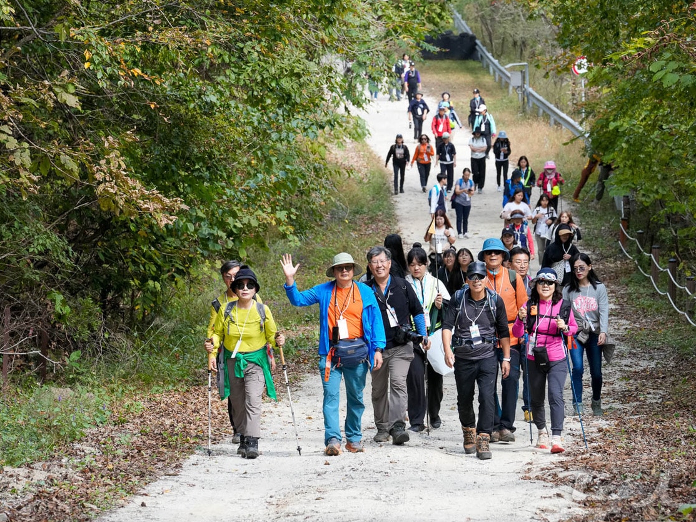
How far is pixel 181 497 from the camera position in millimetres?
15248

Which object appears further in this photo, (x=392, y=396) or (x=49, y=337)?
(x=49, y=337)

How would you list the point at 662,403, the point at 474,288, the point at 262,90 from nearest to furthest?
the point at 474,288 < the point at 662,403 < the point at 262,90

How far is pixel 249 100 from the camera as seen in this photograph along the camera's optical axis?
2527cm

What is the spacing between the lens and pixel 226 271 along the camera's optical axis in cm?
1852

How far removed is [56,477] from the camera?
1564 centimetres

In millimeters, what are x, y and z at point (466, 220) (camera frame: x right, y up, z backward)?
(2570, 870, -41505)

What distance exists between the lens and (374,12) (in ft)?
141

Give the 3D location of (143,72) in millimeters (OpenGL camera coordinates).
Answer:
(-2387, 2205, -22333)

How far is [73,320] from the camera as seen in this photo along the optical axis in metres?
24.6

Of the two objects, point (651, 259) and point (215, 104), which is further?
point (651, 259)

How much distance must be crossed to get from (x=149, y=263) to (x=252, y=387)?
7674 mm

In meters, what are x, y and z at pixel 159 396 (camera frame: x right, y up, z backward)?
(-2.28, -1.63, -23.07)

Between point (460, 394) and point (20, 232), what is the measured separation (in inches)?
255

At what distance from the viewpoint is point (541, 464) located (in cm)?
1679

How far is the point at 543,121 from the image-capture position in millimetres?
64997

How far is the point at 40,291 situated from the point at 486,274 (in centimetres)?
808

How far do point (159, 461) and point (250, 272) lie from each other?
6.35ft

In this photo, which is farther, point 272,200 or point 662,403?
point 272,200

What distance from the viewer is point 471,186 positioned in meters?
41.3

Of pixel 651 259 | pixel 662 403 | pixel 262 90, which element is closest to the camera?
pixel 662 403

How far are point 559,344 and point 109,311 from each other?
1085 cm

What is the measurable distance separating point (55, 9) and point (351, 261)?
6707 mm
